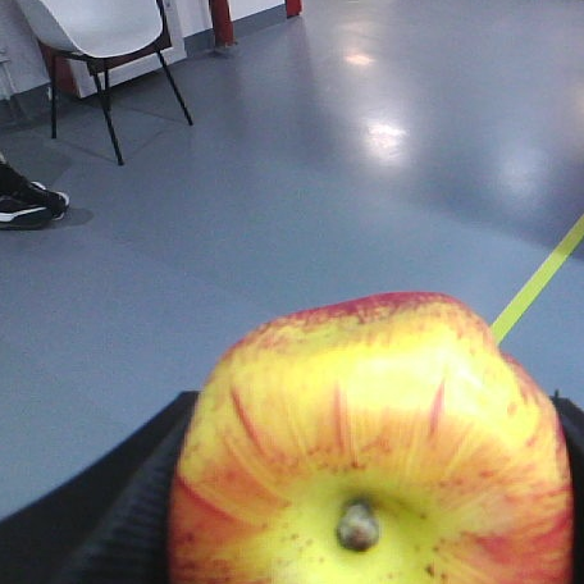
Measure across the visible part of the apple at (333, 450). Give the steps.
True size ≈ 5.7 cm
Endpoints: (182, 450), (565, 450)
Size in pixels = 565 − 182 = 383 px
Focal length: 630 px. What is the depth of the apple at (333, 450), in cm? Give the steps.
Depth = focal length × true size ÷ size in pixels = 630 × 5.7 ÷ 383 = 9.4 cm
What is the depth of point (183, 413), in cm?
10.1
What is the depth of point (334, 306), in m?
0.11
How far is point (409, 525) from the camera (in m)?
0.09
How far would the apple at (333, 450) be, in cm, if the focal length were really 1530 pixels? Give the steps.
Depth = focal length × true size ÷ size in pixels = 1530 × 5.7 ÷ 383 = 22.8 cm
